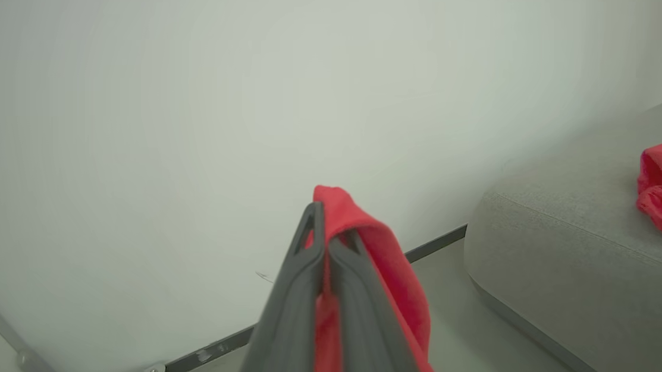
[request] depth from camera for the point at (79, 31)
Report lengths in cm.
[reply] 47.6 cm
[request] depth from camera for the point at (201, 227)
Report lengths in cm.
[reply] 66.6 cm
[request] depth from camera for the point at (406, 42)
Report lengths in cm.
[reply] 70.6 cm
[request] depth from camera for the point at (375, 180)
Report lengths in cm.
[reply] 80.8 cm
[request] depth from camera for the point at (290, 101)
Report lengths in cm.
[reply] 65.3 cm
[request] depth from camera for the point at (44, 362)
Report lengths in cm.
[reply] 59.3 cm
